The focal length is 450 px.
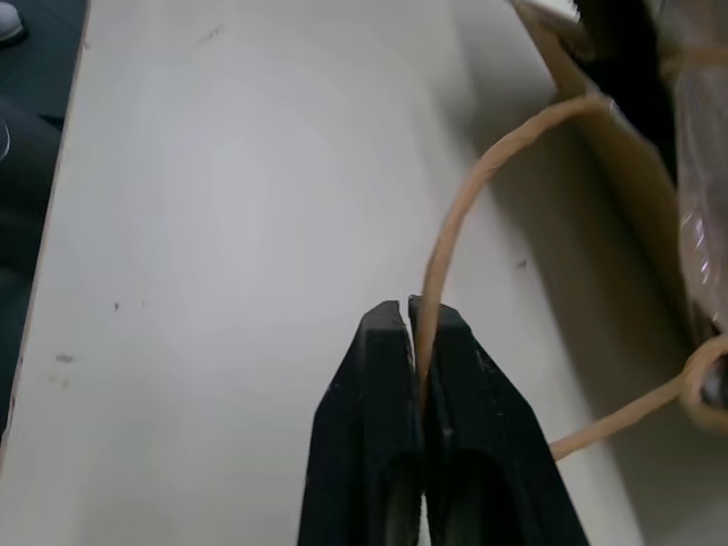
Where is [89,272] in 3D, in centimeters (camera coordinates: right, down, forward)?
(-8.5, 0.0, 14.0)

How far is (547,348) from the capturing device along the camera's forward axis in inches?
5.88

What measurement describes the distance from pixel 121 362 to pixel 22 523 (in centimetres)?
4.4

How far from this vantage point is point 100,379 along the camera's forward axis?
129 mm

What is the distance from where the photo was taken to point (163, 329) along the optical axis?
0.14 metres

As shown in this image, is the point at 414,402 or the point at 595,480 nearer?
the point at 414,402

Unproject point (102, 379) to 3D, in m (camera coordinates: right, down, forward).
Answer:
(-0.075, 0.031, 0.130)

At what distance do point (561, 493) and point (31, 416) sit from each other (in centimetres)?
13.4

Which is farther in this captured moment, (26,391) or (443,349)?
(26,391)

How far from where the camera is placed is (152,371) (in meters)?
0.13

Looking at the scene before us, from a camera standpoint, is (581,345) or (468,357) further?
(581,345)

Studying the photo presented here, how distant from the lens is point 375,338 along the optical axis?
0.07 meters

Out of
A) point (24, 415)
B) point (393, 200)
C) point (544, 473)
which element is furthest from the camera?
point (393, 200)

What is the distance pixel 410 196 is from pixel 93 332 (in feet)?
0.40

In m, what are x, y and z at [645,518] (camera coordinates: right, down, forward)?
(0.082, 0.070, 0.127)

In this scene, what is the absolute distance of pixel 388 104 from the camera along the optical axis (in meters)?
0.20

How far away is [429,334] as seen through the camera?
75 millimetres

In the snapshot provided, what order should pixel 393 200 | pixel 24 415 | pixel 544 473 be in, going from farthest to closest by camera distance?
pixel 393 200, pixel 24 415, pixel 544 473

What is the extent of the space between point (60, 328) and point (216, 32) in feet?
0.44

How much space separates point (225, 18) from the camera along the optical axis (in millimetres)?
192

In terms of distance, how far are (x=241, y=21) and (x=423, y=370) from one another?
18.5cm

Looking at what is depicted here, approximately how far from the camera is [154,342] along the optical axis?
0.448 feet

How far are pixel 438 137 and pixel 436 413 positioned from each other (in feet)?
0.51
